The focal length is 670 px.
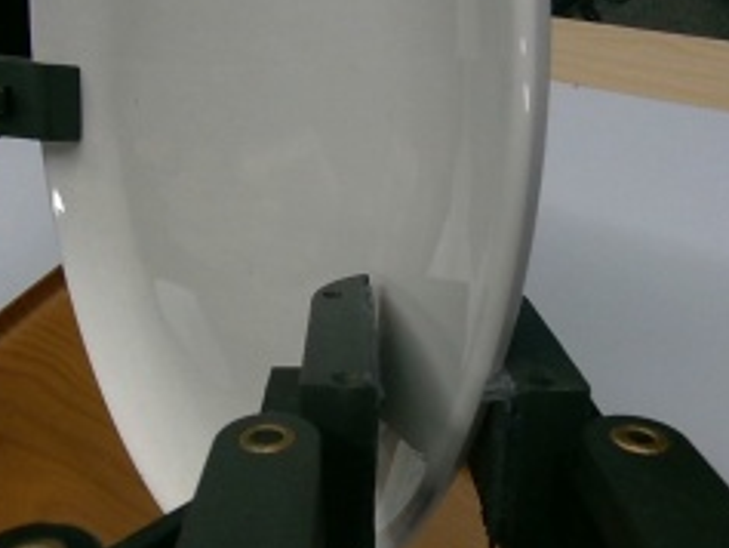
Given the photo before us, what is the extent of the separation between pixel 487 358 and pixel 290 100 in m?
0.094

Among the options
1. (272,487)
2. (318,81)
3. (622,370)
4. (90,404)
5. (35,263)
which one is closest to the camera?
(272,487)

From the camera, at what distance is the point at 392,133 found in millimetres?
111

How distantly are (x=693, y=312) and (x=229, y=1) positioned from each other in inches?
8.55

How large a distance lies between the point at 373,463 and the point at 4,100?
187mm

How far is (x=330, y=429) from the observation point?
2.96 inches

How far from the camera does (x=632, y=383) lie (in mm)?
261

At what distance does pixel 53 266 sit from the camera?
0.414m

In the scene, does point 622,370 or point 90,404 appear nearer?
point 622,370

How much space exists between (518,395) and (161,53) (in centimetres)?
16.3

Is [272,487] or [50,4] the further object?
[50,4]

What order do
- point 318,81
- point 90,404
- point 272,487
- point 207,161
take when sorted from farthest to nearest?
point 90,404 → point 207,161 → point 318,81 → point 272,487

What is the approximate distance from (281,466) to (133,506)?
24.0cm

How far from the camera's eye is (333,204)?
0.135 meters

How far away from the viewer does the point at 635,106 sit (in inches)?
14.72

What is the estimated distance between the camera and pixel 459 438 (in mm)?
82

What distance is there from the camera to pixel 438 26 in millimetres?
94

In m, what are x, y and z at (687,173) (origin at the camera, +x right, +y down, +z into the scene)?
(0.158, -0.049, 0.329)

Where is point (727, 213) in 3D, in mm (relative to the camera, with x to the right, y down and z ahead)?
(165, -27, 306)

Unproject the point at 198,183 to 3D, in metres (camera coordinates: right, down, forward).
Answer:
(-0.047, -0.025, 0.188)

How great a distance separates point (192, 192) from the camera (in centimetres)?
19.1

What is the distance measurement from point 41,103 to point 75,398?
0.168 m
